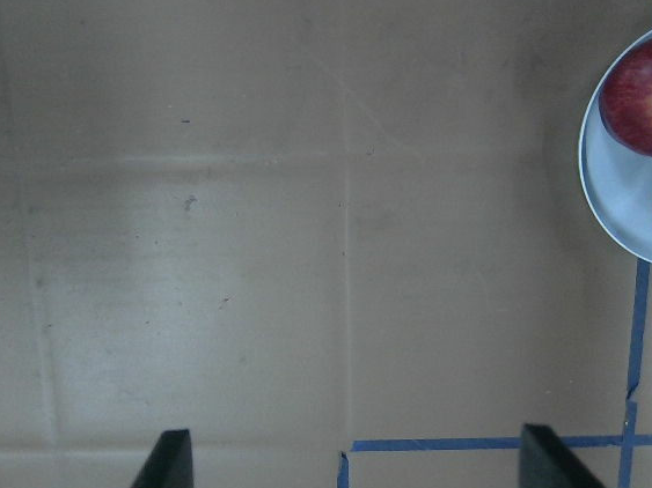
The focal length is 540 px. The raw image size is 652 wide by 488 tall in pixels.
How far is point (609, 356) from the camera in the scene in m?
0.44

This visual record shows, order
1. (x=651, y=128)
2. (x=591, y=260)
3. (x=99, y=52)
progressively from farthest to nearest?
(x=591, y=260)
(x=99, y=52)
(x=651, y=128)

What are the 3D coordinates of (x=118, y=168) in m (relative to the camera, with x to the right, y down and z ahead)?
(-0.159, -0.058, 0.410)

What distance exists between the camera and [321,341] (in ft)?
1.42

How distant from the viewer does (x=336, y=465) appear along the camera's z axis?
450 mm

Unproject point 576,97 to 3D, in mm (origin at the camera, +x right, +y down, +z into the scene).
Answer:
(186, -109, 405)

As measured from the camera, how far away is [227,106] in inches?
15.90

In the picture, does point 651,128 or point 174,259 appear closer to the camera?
point 651,128

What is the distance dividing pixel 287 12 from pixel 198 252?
0.19 meters

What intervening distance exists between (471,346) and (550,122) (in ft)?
0.60

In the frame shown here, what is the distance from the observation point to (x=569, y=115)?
0.41 metres

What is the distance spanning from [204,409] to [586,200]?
345 mm

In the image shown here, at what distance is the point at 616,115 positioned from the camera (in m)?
0.36

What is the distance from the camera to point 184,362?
0.43 meters

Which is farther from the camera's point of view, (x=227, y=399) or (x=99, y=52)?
(x=227, y=399)

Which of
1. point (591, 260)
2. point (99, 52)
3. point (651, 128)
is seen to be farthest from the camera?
point (591, 260)

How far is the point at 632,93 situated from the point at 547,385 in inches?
9.12

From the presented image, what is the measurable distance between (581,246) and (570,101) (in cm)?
11.1

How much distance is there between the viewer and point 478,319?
43.1 cm

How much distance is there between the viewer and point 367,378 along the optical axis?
0.44 metres

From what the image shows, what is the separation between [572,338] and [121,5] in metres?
0.43

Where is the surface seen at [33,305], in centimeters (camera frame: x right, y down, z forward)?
(-23.5, 5.0, 42.6)
